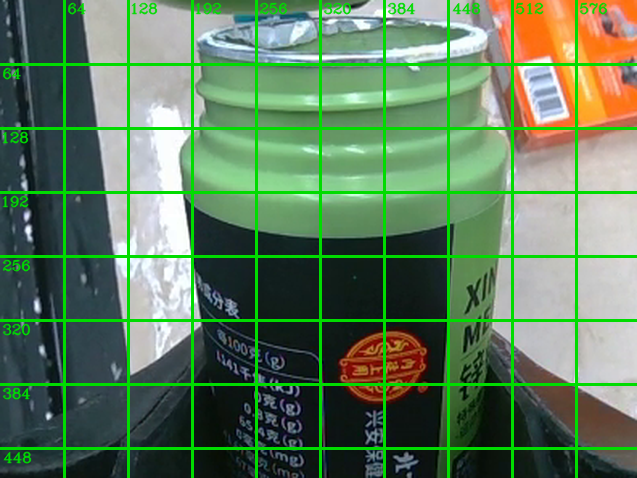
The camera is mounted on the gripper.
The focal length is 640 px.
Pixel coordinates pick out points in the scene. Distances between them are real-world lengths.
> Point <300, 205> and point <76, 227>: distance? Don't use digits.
Thirty centimetres
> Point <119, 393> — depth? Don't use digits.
Ten centimetres
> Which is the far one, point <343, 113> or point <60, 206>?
Point <60, 206>
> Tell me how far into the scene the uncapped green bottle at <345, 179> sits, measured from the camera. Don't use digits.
Eight centimetres
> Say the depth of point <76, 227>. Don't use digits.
Thirty-five centimetres
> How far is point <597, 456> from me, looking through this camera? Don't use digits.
Seven centimetres
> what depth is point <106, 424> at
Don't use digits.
Eight centimetres
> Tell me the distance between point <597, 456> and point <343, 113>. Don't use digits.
Five centimetres
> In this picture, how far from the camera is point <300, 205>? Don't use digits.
Eight centimetres
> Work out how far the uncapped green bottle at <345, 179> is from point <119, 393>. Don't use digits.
Five centimetres
